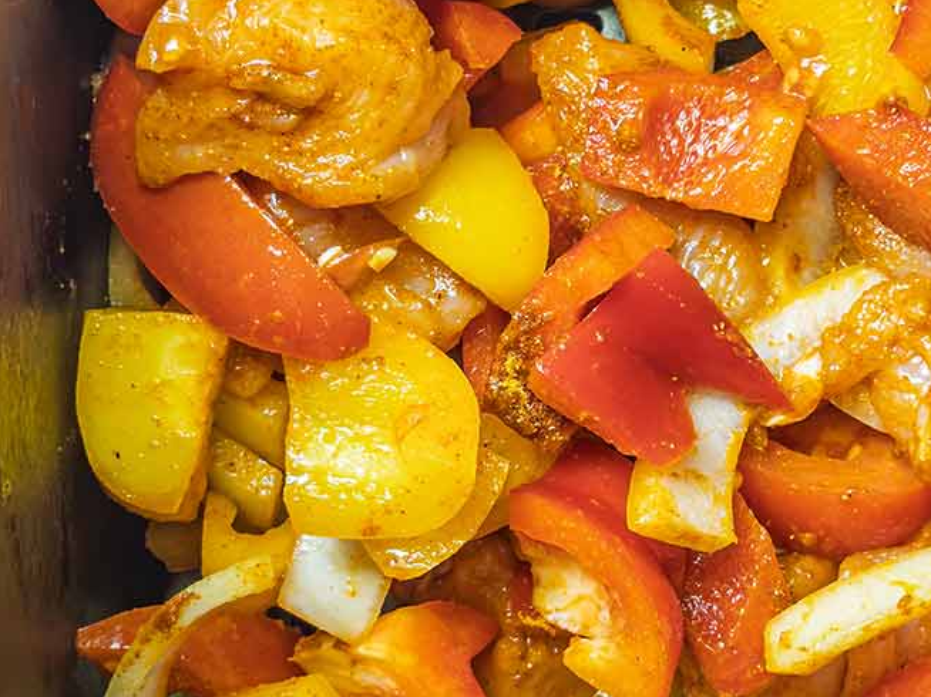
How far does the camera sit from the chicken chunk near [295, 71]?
roughly 38.7 centimetres
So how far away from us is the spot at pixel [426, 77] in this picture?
roughly 39.6 centimetres
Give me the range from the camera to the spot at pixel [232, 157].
roughly 39.8 centimetres
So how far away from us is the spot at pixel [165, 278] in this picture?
roughly 40.5 centimetres
